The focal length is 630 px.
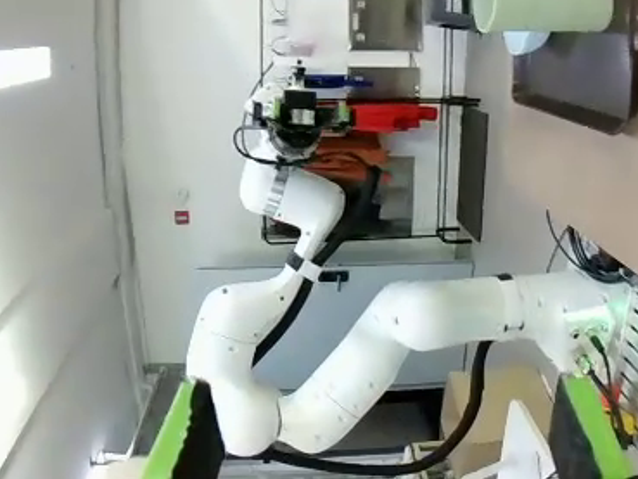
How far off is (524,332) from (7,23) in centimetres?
254.6

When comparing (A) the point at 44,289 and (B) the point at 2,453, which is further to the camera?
(A) the point at 44,289

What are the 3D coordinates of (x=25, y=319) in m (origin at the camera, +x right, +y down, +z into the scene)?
(-1.389, 0.376, 2.720)

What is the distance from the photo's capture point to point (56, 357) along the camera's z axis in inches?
120.73

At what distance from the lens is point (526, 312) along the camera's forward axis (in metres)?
0.977

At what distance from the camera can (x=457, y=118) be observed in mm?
4375

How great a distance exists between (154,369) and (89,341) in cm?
123.5

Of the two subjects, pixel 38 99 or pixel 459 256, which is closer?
pixel 38 99

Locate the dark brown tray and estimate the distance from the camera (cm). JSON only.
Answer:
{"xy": [600, 54], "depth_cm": 71.5}

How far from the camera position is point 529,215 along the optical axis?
3.136 metres

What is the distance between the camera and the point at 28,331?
2.763 m

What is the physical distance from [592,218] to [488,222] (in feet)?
10.395

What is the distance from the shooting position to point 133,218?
14.147 ft

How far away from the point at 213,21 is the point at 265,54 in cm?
41.2

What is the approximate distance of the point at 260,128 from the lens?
95.1 cm

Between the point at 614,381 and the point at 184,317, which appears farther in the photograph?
the point at 184,317

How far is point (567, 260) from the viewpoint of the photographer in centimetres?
102.4

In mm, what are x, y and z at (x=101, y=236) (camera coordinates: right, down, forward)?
(-1377, -17, 3796)
